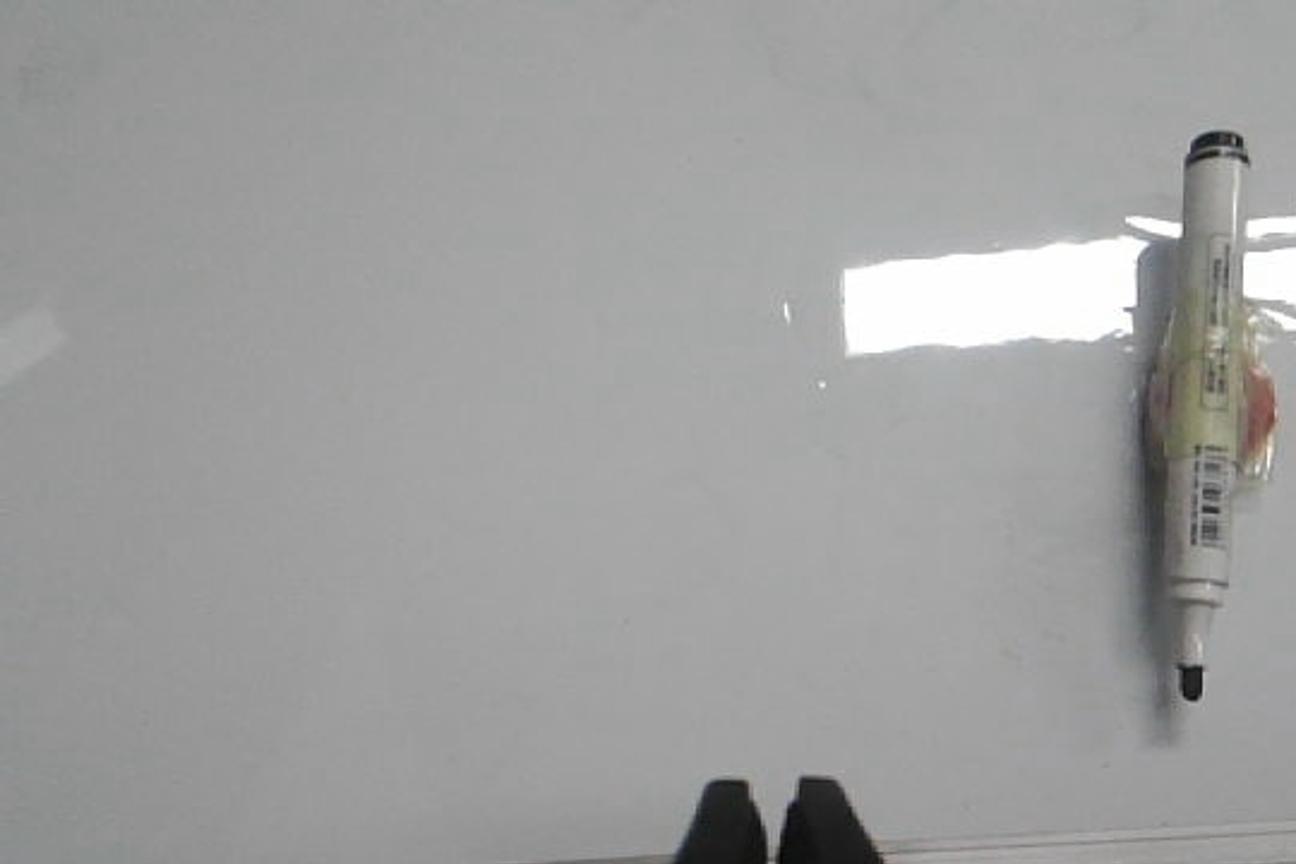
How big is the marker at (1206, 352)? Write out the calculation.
Physical span ≈ 13.4 cm
Opposite edges: (1197, 697), (1212, 133)
Apparent span = √((1212 - 1197)² + (697 - 133)²) = 564 px
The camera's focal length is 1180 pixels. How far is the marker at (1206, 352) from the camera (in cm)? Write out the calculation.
Distance from the camera = focal length × physical span / apparent span = 1180 × 13.4 / 564 = 28.0 cm
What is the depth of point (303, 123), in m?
0.328
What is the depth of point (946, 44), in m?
0.330
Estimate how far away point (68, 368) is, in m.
0.307
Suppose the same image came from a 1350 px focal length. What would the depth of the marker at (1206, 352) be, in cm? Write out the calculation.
Distance from the camera = focal length × physical span / apparent span = 1350 × 13.4 / 564 = 32.1 cm
